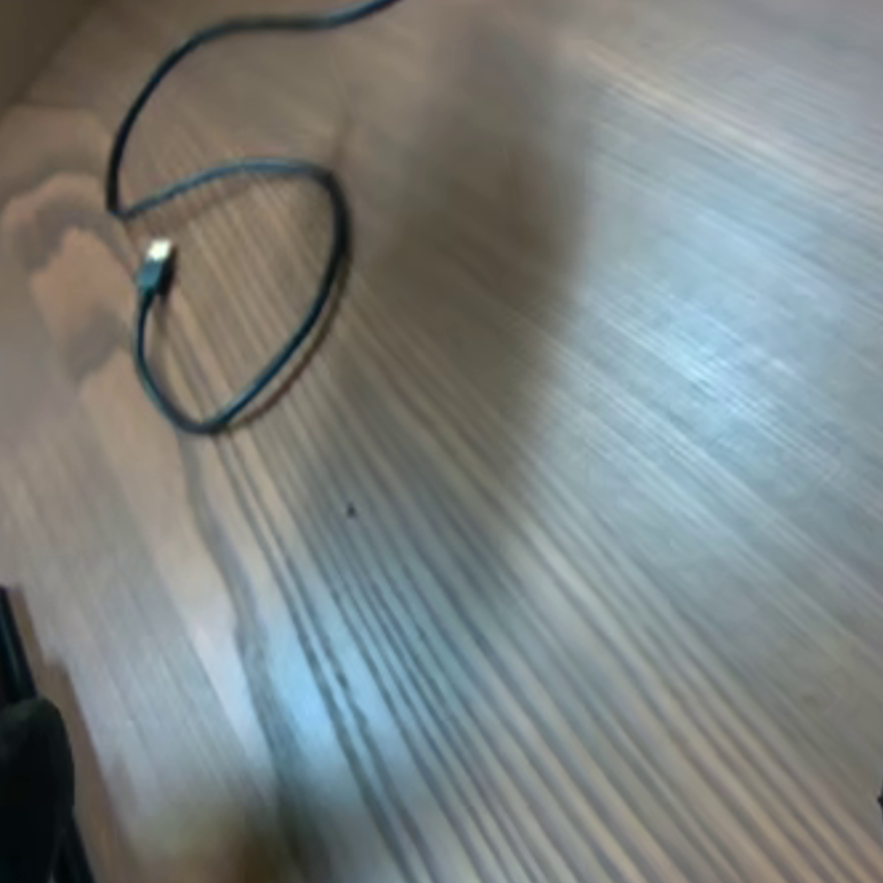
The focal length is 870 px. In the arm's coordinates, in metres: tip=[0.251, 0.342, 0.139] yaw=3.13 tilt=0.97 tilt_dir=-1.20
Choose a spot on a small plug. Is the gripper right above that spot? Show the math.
Small plug: pixel (155, 277)
Where the gripper would land: (783, 800)
Gap right in the picture ≈ -0.278 m
Gap up in the picture ≈ 0.249 m
Picture right, in the arm's axes = (cos(yaw), sin(yaw)) = (cos(3.13), sin(3.13)) = (-1.000, 0.012)
Picture up, in the arm's axes = (-sin(yaw), cos(yaw)) = (-0.012, -1.000)
Move = gap right × picture right + gap up × picture up = -0.278 × (-1.000, 0.012) + 0.249 × (-0.012, -1.000) = (0.275, -0.252) m
Goal = tip + move = (0.251, 0.342) + (0.275, -0.252) = (0.526, 0.090) m
Length of the move = √(0.275² + (-0.252)²) = 0.373 m
Lined up (within 0.02 m)? 0.373 ≥ 0.02, so no
